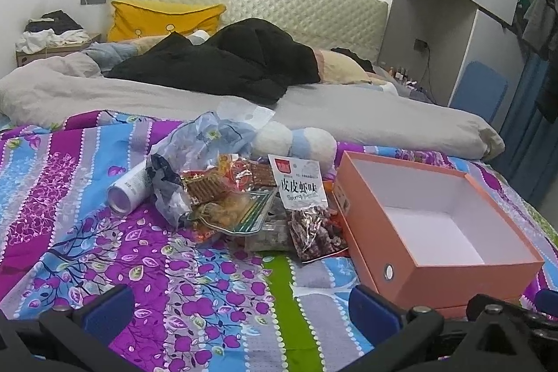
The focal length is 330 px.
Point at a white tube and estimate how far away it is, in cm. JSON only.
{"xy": [128, 192], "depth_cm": 51.6}
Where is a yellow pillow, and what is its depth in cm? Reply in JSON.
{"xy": [164, 20], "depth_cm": 158.8}
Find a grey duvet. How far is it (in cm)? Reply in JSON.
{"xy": [155, 97], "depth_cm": 81.0}
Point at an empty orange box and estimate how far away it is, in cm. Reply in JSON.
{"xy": [433, 225], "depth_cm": 64.0}
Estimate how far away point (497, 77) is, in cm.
141.5
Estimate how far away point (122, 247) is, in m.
0.469
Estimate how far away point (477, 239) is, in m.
0.583
